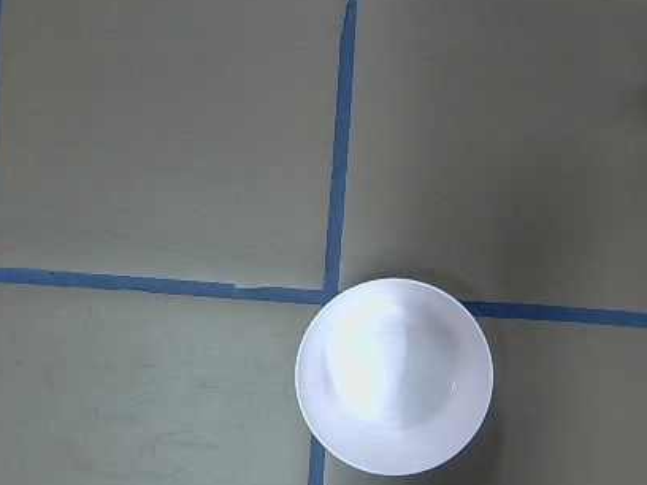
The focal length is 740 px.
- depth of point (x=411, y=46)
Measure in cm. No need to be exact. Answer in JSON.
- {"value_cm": 49}
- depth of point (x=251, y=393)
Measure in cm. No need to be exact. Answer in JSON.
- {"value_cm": 49}
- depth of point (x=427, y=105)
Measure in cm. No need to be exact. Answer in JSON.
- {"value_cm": 49}
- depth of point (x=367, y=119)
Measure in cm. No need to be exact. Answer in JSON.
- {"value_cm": 49}
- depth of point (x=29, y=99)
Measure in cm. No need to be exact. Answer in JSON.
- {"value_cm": 51}
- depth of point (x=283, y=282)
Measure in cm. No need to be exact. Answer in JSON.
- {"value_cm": 49}
